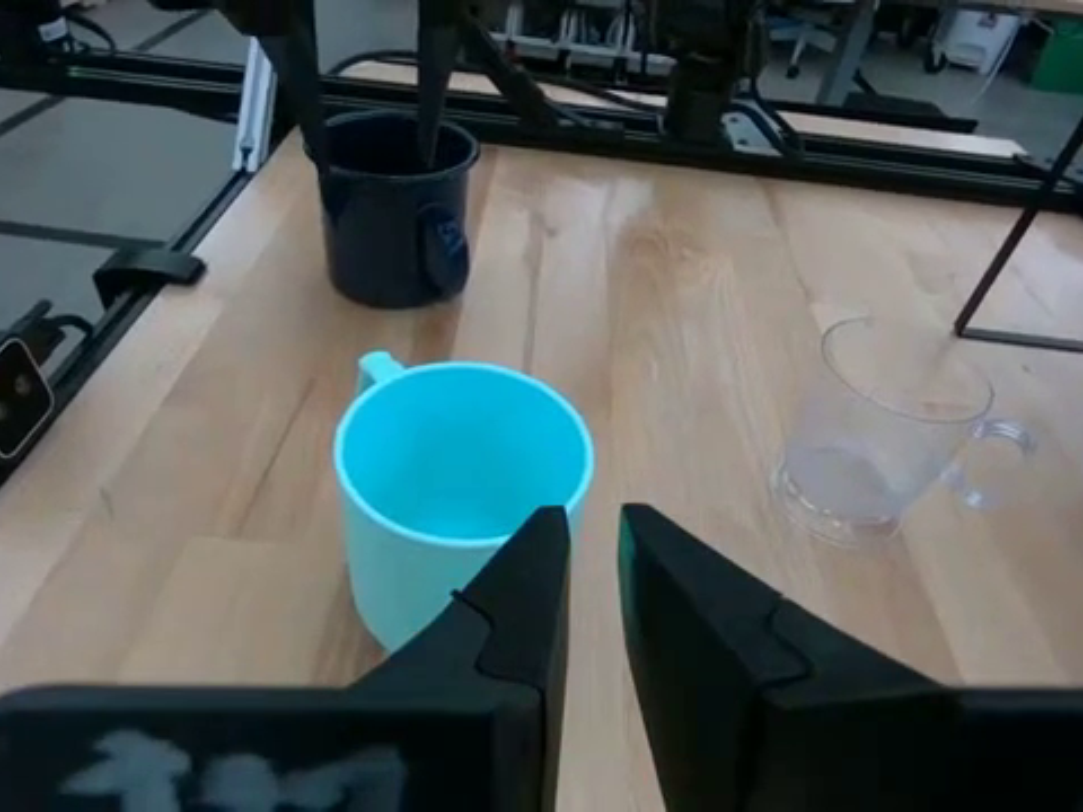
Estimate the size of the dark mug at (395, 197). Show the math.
Physical size ≈ 12.5 cm
Opposite edges: (386, 308), (403, 115)
Size in pixels = √((403 − 386)² + (308 − 115)²) = 194 px
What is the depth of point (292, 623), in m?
0.286
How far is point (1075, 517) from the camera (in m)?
0.370
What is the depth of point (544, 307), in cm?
46.8
